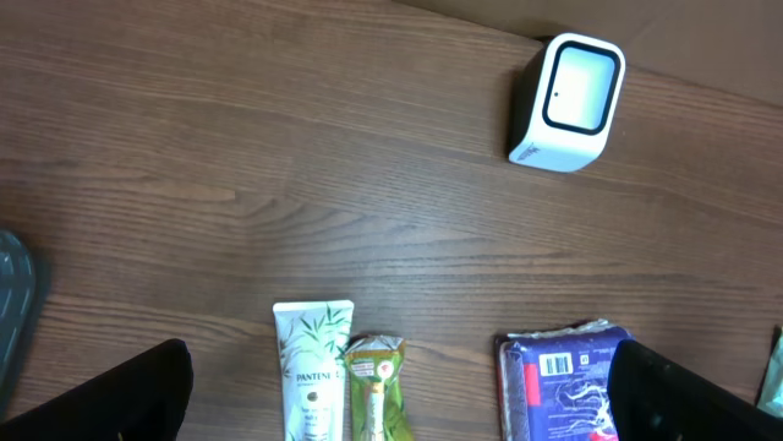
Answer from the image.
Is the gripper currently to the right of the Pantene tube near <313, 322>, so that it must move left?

yes

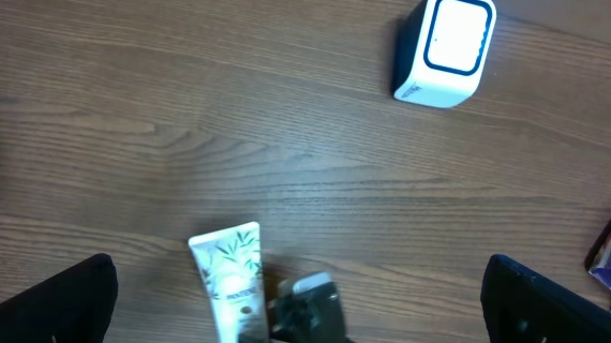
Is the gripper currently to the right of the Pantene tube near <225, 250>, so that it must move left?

yes

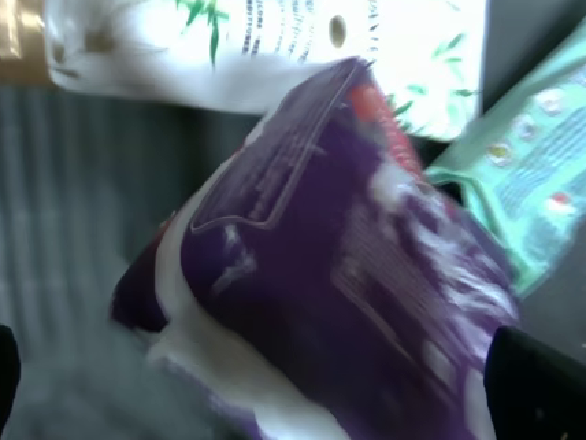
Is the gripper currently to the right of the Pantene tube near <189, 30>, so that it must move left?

yes

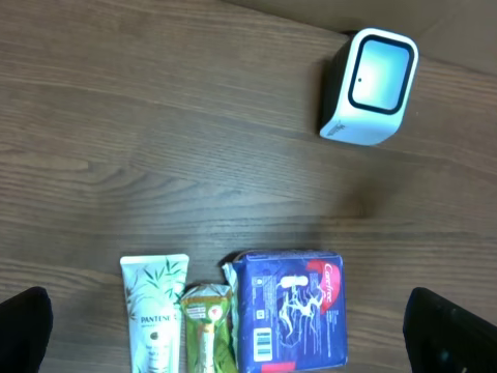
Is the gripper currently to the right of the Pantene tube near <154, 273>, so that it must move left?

yes

